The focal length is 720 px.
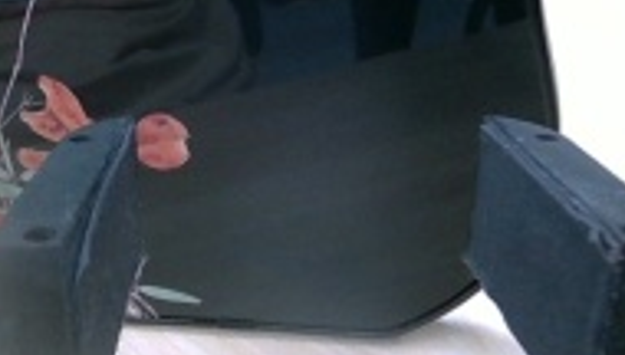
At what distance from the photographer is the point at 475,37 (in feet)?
0.47

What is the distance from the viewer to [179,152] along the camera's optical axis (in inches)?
7.29

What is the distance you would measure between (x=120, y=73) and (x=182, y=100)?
1.7 centimetres

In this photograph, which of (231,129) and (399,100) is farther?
(231,129)

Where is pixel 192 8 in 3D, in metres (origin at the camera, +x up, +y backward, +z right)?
(0.039, -0.160, -0.028)

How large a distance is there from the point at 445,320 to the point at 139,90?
118 millimetres

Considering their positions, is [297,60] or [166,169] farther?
[166,169]

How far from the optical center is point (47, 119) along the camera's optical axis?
0.19 metres

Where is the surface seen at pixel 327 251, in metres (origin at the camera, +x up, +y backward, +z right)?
(-0.020, -0.198, 0.004)

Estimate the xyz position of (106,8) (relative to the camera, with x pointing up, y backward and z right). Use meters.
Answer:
(0.040, -0.164, -0.049)

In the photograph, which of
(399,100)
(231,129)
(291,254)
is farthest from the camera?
(291,254)

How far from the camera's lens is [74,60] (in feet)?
0.57

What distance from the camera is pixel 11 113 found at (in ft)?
0.62

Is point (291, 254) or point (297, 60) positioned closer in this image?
point (297, 60)

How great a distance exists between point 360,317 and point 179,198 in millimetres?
65

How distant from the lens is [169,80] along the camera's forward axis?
173mm

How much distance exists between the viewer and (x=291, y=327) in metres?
0.23

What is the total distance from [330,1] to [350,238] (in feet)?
0.22

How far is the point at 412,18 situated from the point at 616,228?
86 mm

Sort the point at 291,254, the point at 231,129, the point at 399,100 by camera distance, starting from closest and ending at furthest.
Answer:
the point at 399,100
the point at 231,129
the point at 291,254

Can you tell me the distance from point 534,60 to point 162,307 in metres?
0.15

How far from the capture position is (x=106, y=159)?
0.09 metres

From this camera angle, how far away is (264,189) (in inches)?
7.35
